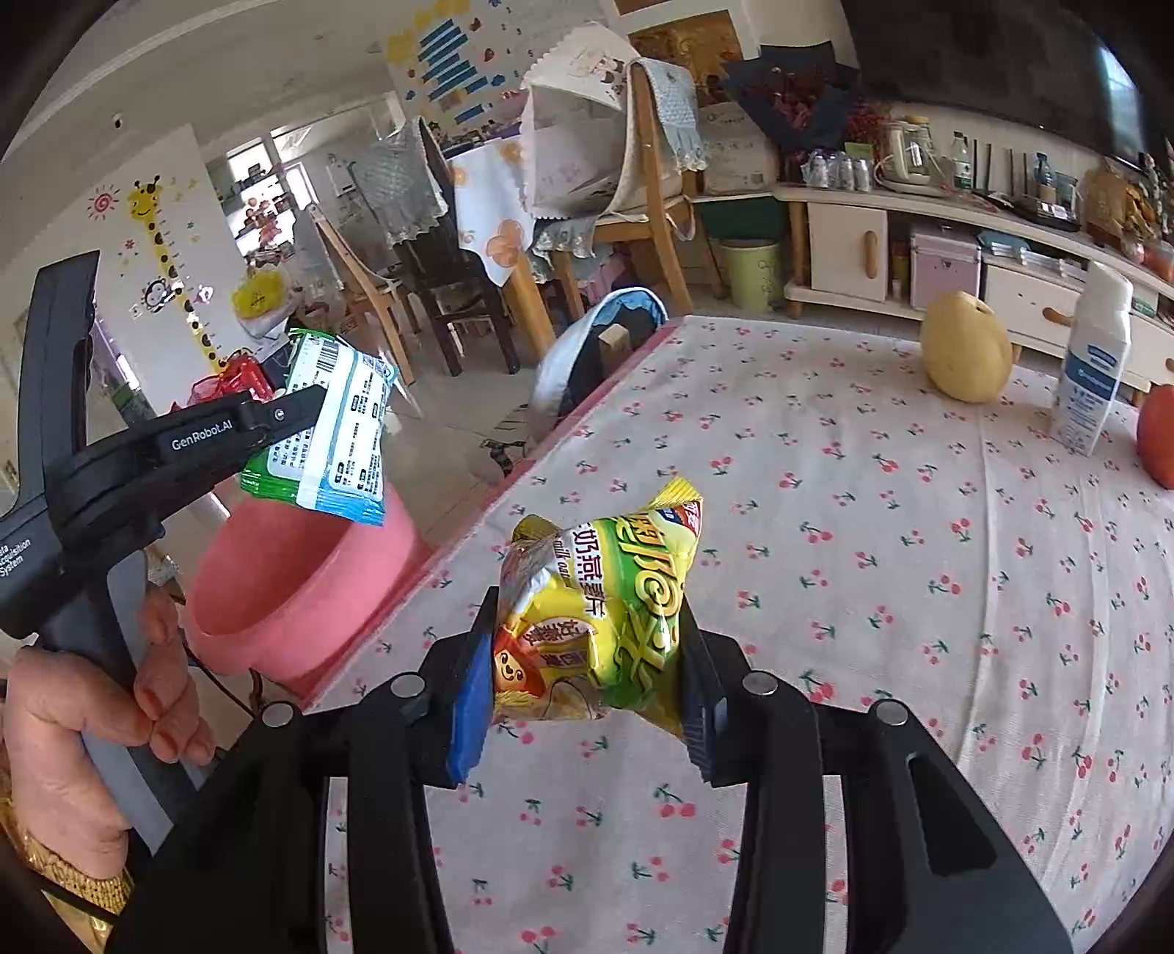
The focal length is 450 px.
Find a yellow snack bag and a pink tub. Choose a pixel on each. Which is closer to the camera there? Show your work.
Yellow snack bag: at (588, 597), depth ≈ 9.5 cm
Pink tub: at (266, 591), depth ≈ 34.7 cm
Comparison: 9.5 < 34.7
Closer to the camera: yellow snack bag
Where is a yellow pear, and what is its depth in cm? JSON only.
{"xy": [963, 336], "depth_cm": 22.1}
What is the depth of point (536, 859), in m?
0.138
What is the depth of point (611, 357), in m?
0.504
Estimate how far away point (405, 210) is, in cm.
113.9
